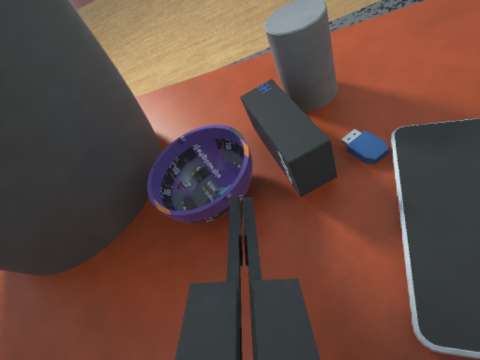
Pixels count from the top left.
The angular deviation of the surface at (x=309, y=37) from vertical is 0°.
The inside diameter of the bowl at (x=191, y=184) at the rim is 8cm.
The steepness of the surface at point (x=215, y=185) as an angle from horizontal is 0°.
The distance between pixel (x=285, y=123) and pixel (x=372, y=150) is 7cm.
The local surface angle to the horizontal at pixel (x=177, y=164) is 69°.
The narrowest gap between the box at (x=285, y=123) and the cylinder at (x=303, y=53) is 1cm.
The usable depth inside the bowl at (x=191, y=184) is 4cm.
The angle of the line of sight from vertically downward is 42°.
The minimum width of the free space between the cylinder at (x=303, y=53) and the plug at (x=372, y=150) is 5cm.
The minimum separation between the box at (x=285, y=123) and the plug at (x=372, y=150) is 2cm.
